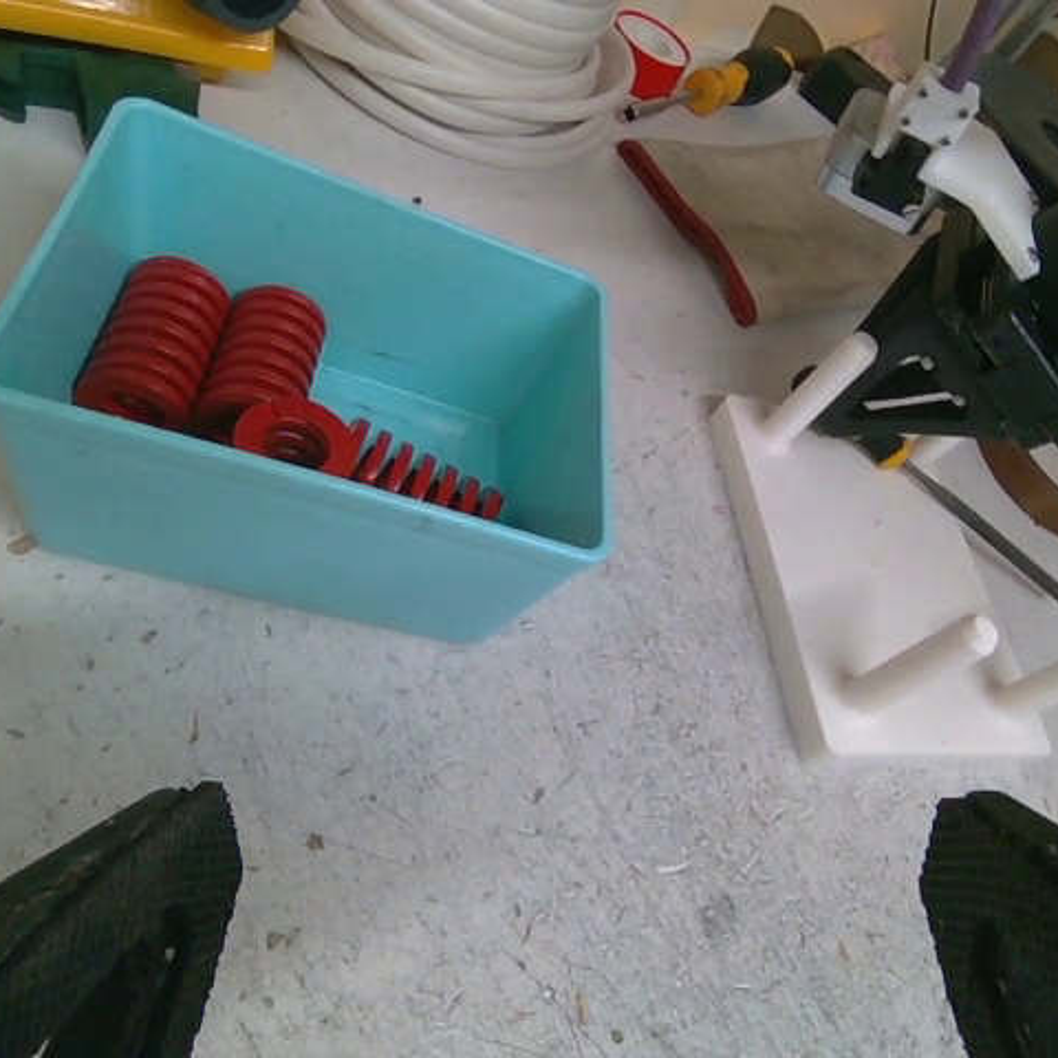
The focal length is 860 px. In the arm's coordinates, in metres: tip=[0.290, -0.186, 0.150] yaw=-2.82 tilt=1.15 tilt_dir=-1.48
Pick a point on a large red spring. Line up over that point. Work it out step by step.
Large red spring: at (142, 375)
Going straight down, the gripper lands at: (327, 1021)
Offset right in the image ≈ -0.082 m
Offset up in the image ≈ 0.140 m
Image right, in the arm's axes = (cos(yaw), sin(yaw)) = (cos(-2.82), sin(-2.82)) = (-0.949, -0.316)
Image up, in the arm's axes = (-sin(yaw), cos(yaw)) = (0.316, -0.949)
Move = offset right × image right + offset up × image up = -0.082 × (-0.949, -0.316) + 0.140 × (0.316, -0.949) = (0.122, -0.107) m
Goal = tip + move = (0.290, -0.186) + (0.122, -0.107) = (0.412, -0.293) m
Length of the move = √(0.122² + (-0.107)²) = 0.162 m
Already lined up (within 0.02 m)? 0.162 ≥ 0.02, so no
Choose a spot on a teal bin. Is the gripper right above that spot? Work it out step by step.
Teal bin: at (466, 342)
Going straight down, the gripper lands at: (327, 1021)
Offset right in the image ≈ 0.003 m
Offset up in the image ≈ 0.194 m
Image right, in the arm's axes = (cos(yaw), sin(yaw)) = (cos(-2.82), sin(-2.82)) = (-0.949, -0.316)
Image up, in the arm's axes = (-sin(yaw), cos(yaw)) = (0.316, -0.949)
Move = offset right × image right + offset up × image up = 0.003 × (-0.949, -0.316) + 0.194 × (0.316, -0.949) = (0.058, -0.185) m
Goal = tip + move = (0.290, -0.186) + (0.058, -0.185) = (0.348, -0.371) m
Length of the move = √(0.058² + (-0.185)²) = 0.194 m
Lined up (within 0.02 m)? 0.194 ≥ 0.02, so no
